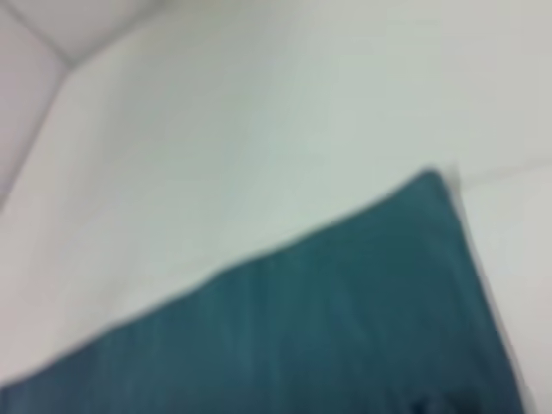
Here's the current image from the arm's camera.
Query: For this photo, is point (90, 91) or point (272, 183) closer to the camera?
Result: point (272, 183)
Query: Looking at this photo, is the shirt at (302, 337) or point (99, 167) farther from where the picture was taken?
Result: point (99, 167)
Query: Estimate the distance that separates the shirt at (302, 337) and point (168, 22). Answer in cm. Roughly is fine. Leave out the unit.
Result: 76
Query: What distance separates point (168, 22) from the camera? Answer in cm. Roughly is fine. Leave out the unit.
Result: 96
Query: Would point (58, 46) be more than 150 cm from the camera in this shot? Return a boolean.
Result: false
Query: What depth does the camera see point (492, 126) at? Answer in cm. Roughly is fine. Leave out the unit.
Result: 38
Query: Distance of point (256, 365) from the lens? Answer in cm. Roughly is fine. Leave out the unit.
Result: 39
